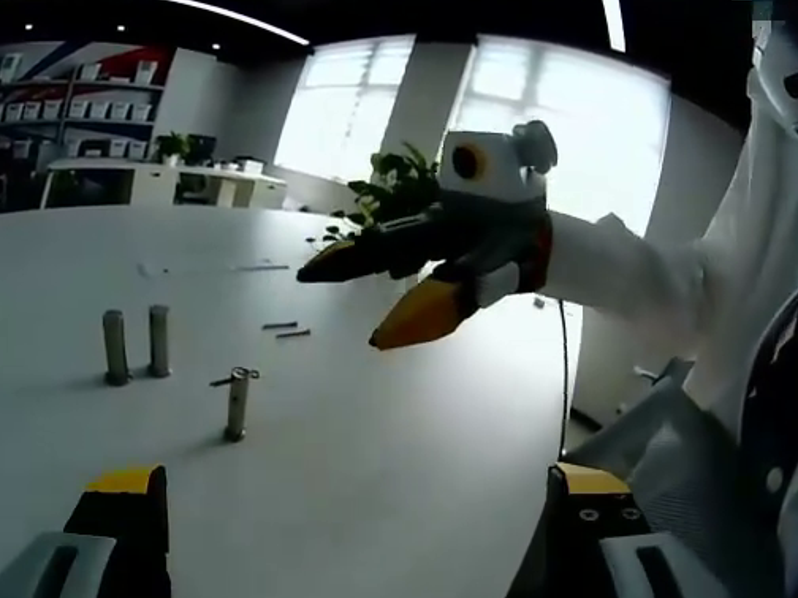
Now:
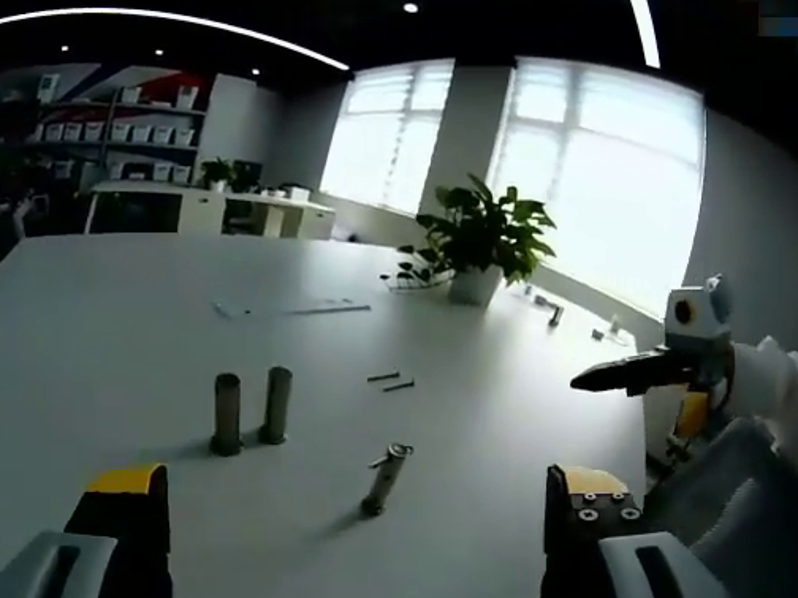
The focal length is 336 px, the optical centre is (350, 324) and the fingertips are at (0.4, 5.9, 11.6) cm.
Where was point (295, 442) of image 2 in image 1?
[175, 374]
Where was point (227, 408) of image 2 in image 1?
[115, 342]
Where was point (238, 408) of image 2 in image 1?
[123, 342]
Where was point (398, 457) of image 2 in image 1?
[241, 379]
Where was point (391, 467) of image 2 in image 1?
[238, 389]
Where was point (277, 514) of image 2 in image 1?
[148, 435]
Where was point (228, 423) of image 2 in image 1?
[116, 356]
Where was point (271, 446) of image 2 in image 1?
[157, 379]
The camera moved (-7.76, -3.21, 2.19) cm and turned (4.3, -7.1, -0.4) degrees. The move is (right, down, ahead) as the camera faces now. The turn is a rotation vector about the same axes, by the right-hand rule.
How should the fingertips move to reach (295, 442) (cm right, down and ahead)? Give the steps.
Match in image 1: (175, 374)
Lens distortion: too large to triangulate
Depth ≈ 27.7 cm
Right of the camera ≈ -4.8 cm
Down from the camera ≈ 10.3 cm
Offset = (right, down, depth) - fingertips = (-4.8, 10.3, 27.7) - (0.4, 5.9, 11.6) = (-5.2, 4.4, 16.1) cm
Would the fingertips close on that exact spot? no
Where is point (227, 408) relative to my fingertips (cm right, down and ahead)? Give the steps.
Match in image 1: (115, 342)
Lens distortion: too large to triangulate
Depth ≈ 22.9 cm
Right of the camera ≈ -9.0 cm
Down from the camera ≈ 6.2 cm
Offset = (right, down, depth) - fingertips = (-9.0, 6.2, 22.9) - (0.4, 5.9, 11.6) = (-9.4, 0.3, 11.3) cm
Would the fingertips close on that exact spot? no
